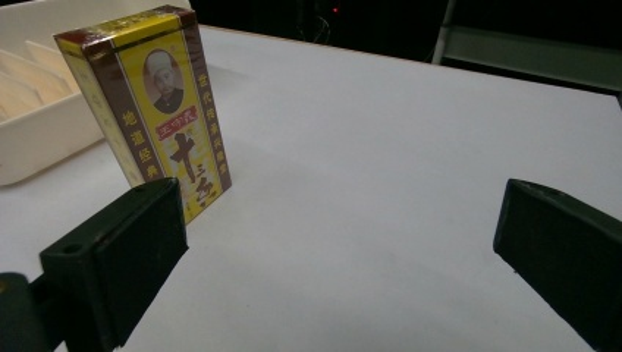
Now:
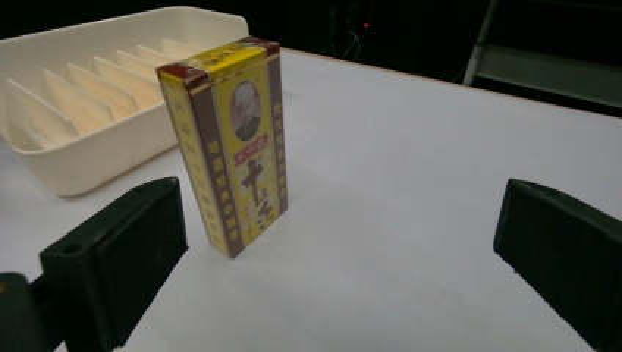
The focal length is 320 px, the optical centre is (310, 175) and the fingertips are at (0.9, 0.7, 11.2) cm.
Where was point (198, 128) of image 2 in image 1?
[107, 98]
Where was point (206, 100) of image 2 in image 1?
[111, 68]
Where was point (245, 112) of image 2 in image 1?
[163, 82]
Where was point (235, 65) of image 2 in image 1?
[142, 32]
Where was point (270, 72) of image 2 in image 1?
[188, 41]
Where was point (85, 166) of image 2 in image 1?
[14, 153]
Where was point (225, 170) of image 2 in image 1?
[147, 144]
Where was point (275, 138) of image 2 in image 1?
[204, 112]
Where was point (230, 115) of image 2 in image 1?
[145, 85]
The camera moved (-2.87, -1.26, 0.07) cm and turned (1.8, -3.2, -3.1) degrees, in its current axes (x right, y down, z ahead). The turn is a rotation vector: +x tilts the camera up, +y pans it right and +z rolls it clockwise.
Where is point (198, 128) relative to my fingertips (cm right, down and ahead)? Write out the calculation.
Same point in image 1: (107, 98)
Lens distortion: small
With the camera's turn undone = (107, 98) rotated by (-1.8, 3.2, 3.1) degrees = (137, 101)
Disparity in x = 137 - 198 = -61 px
Pixels from centre = 137 - 310 = -173 px
Depth = (focal length * move right - pixels from centre * move ahead) / disparity = (320 * (-2.87) - (-173) * 0.07) / (-61) = (-918.4 - (-12.11)) / (-61) = -906.29 / (-61) = 14.9 cm
Right of the camera = (x - centre x) * depth / focal length = (198 - 310) * 14.9 / 320 = -5.2 cm
Down from the camera = (y - centre y) * depth / focal length = (128 - 175) * 14.9 / 320 = -2.2 cm
Offset = (right, down, depth) - fingertips = (-5.2, -2.2, 14.9) - (0.9, 0.7, 11.2) = (-6.1, -2.9, 3.7) cm
If I closed now, would that point be between the fingertips? no
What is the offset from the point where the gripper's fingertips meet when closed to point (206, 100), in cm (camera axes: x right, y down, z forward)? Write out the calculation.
Same point in image 1: (111, 68)
Lens distortion: small
With the camera's turn undone = (111, 68) rotated by (-1.8, 3.2, 3.1) degrees = (142, 73)
Disparity in x = 142 - 206 = -64 px
Pixels from centre = 142 - 310 = -168 px
Depth = (focal length * move right - pixels from centre * move ahead) / disparity = (320 * (-2.87) - (-168) * 0.07) / (-64) = (-918.4 - (-11.76)) / (-64) = -906.64 / (-64) = 14.2 cm
Right of the camera = (x - centre x) * depth / focal length = (206 - 310) * 14.2 / 320 = -4.6 cm
Down from the camera = (y - centre y) * depth / focal length = (100 - 175) * 14.2 / 320 = -3.3 cm
Offset = (right, down, depth) - fingertips = (-4.6, -3.3, 14.2) - (0.9, 0.7, 11.2) = (-5.5, -4.0, 3.0) cm
If I closed now, would that point be between the fingertips? no
